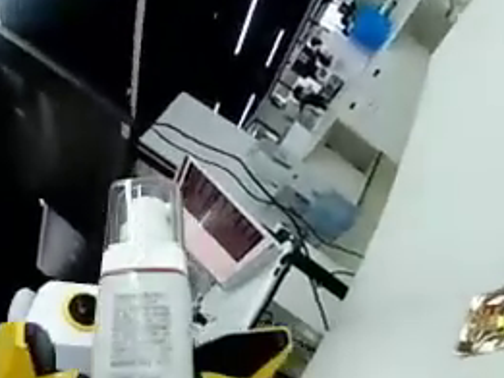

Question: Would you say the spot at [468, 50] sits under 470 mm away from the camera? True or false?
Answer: false

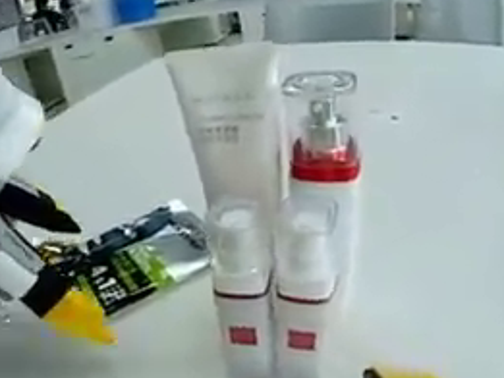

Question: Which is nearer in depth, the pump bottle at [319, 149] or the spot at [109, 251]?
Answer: The pump bottle at [319, 149], by the look of it.

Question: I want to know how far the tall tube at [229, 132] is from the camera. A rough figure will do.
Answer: It's 217 mm away.

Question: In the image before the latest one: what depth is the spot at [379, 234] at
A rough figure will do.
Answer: Depth: 729 mm.

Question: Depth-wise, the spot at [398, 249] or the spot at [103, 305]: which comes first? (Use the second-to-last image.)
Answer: It looks like the spot at [103, 305] is nearer.

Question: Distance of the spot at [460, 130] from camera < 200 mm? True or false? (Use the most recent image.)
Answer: false

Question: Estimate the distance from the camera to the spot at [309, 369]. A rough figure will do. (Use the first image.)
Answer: That's 592 mm.

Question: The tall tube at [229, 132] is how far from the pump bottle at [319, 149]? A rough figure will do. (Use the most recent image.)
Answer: It comes to 49 mm.

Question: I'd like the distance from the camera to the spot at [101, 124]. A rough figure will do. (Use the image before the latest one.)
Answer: 580 mm, roughly.

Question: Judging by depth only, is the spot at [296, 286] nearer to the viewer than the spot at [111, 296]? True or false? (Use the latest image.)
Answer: true

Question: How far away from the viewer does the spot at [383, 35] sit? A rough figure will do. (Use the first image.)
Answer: Approximately 2707 mm.

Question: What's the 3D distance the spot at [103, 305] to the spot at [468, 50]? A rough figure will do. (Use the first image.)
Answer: Straight line: 933 mm.

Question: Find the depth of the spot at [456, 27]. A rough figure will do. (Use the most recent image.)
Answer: Approximately 1604 mm.

